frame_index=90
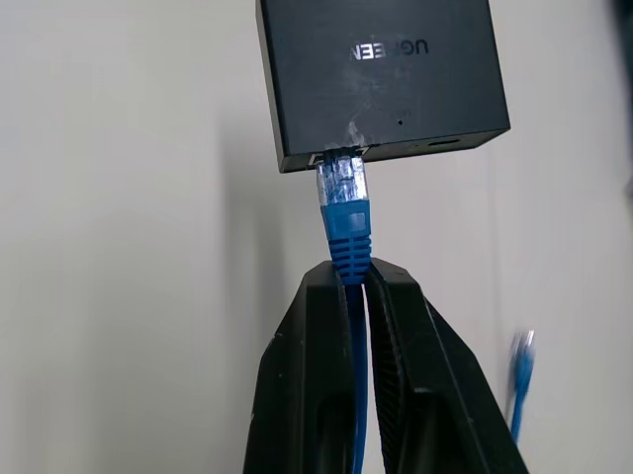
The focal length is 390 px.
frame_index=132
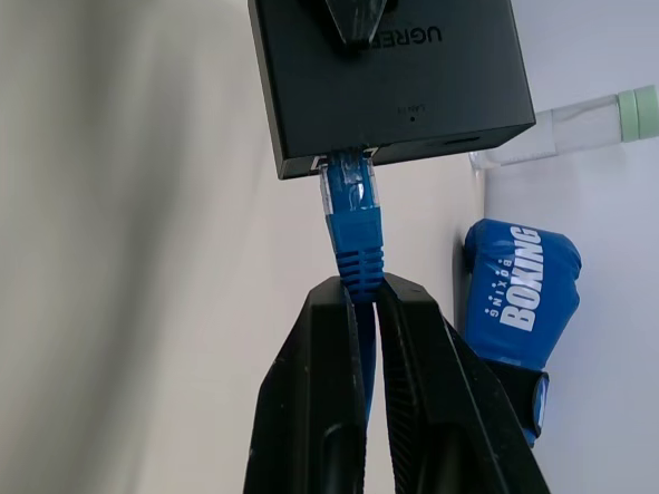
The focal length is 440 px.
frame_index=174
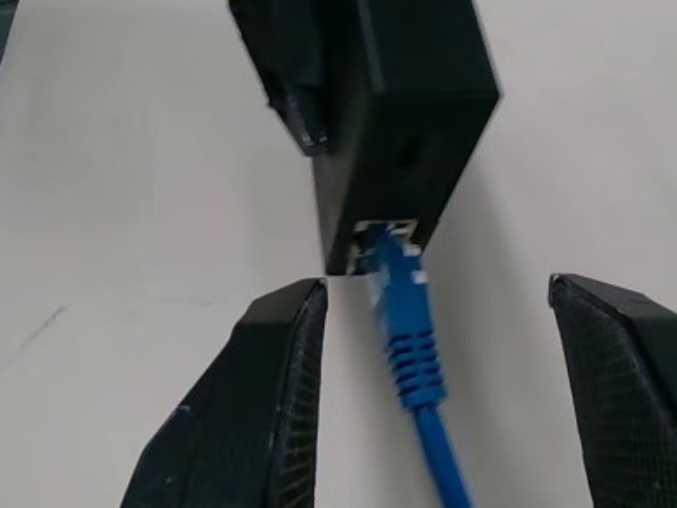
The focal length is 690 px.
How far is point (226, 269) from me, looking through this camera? That's 24.5 cm.
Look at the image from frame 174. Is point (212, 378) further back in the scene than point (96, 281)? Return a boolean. false
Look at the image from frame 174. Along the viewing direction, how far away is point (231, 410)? Around 6.9 cm.
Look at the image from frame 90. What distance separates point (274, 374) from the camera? It's 6.3 cm away.
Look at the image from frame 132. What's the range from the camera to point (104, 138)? It's about 13.2 cm away.
